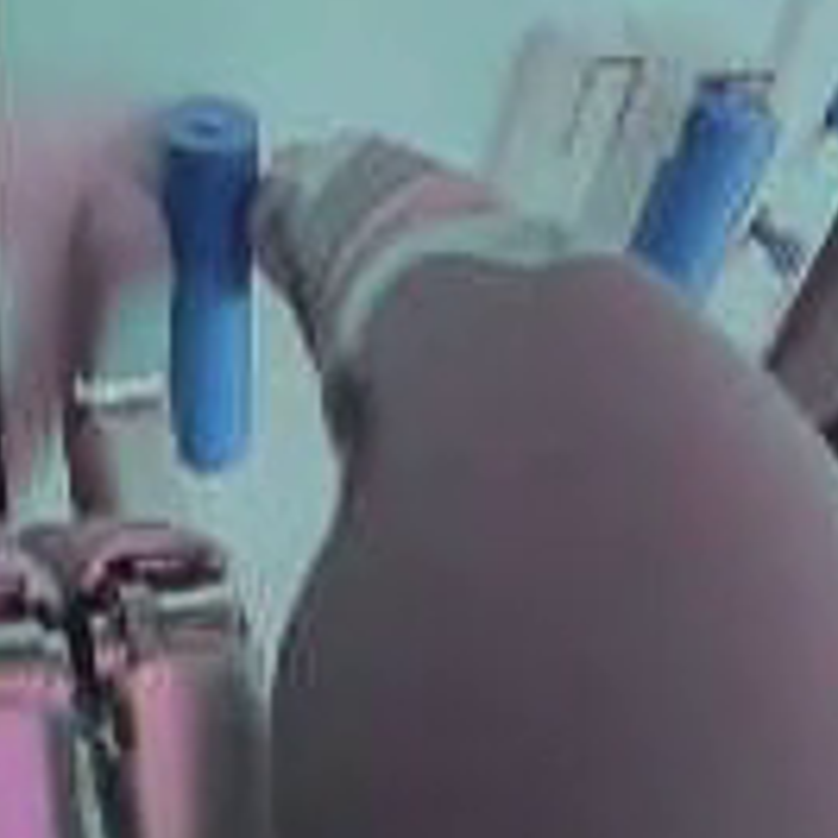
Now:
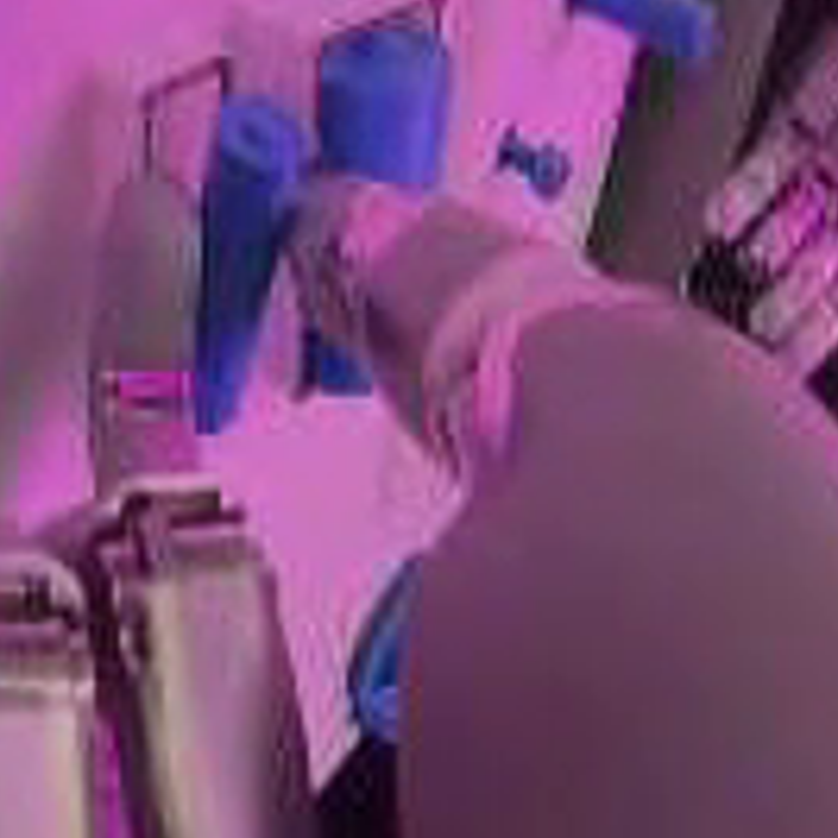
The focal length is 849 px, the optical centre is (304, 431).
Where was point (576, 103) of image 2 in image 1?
[807, 213]
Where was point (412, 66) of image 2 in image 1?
[756, 114]
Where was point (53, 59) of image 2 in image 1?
[532, 4]
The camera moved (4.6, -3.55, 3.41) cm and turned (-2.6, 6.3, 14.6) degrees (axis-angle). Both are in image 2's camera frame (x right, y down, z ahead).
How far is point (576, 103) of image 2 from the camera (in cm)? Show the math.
In image 1: (807, 213)
Lens distortion: too large to triangulate
Depth by eye ≈ 28.3 cm
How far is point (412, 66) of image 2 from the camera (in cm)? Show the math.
In image 1: (756, 114)
Lens distortion: too large to triangulate
Depth by eye ≈ 14.6 cm
